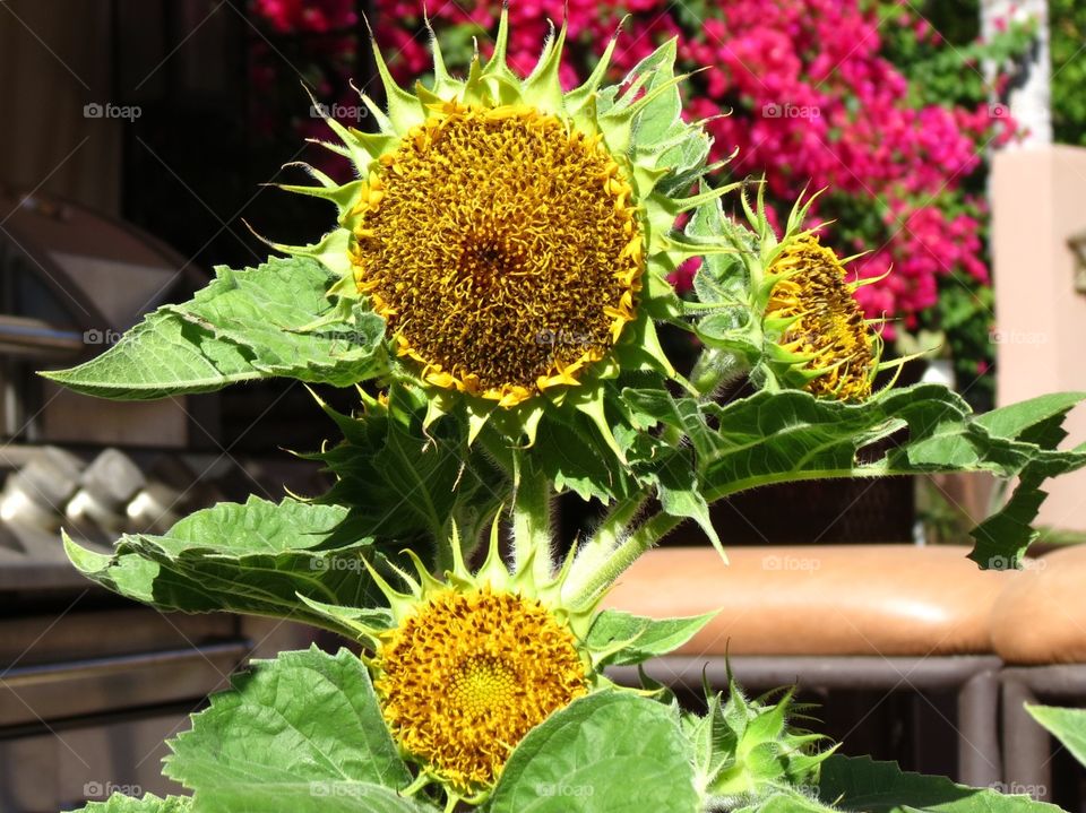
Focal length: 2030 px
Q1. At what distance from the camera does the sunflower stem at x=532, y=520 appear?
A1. 79.0 cm

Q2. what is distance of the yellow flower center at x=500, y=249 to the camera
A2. 71.0 cm

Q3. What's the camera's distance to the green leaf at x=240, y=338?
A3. 72.3 cm

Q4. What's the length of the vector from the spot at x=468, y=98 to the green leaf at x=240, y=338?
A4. 12.1 cm

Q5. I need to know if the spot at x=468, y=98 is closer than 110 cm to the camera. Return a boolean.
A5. True

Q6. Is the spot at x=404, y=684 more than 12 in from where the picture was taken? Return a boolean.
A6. True

